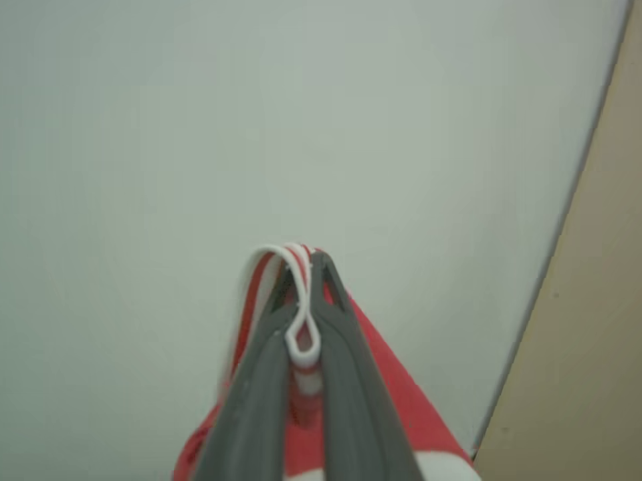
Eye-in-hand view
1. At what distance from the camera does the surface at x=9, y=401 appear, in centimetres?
The surface at x=9, y=401 lies at roughly 36.2 cm from the camera.
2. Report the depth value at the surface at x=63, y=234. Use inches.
The z-distance from the camera to the surface at x=63, y=234 is 14.7 in.
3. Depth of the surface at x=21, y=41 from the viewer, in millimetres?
The surface at x=21, y=41 has a depth from the camera of 322 mm.
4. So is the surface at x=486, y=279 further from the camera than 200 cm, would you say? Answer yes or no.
No.
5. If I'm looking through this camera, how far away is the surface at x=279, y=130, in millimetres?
Seen from the camera, the surface at x=279, y=130 lies at a depth of 512 mm.
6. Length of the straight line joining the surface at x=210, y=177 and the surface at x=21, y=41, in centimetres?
The estimated distance from the surface at x=21, y=41 to the surface at x=210, y=177 is 25.0 cm.
